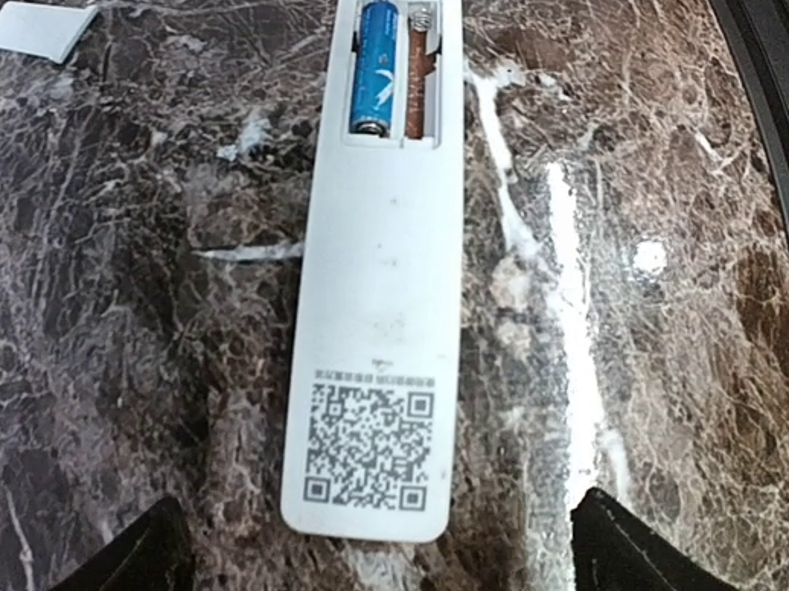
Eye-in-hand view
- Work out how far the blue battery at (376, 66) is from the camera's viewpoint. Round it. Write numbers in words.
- Thirteen centimetres
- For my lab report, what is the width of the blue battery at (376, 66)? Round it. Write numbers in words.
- One centimetre
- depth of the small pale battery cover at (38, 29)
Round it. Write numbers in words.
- Seventeen centimetres
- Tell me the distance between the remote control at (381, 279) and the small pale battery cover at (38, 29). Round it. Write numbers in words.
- Eighteen centimetres
